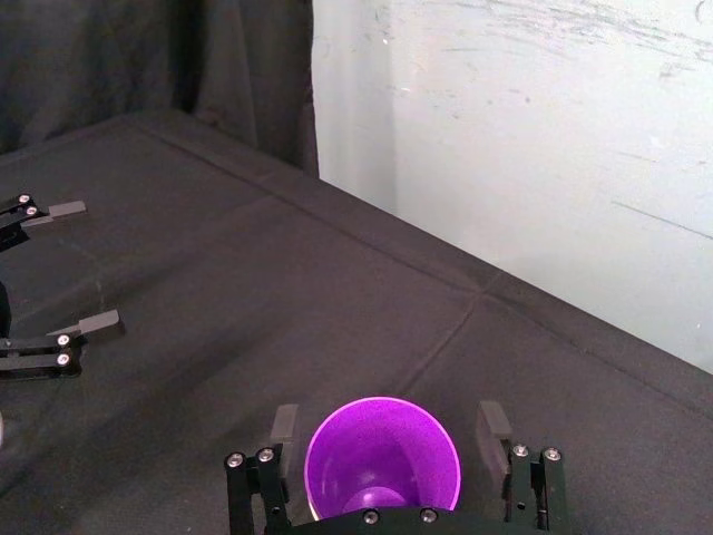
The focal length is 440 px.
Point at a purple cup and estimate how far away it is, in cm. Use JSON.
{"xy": [380, 454], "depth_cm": 22.3}
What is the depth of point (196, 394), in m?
0.310
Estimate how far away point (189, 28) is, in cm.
65.0
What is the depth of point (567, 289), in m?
0.676
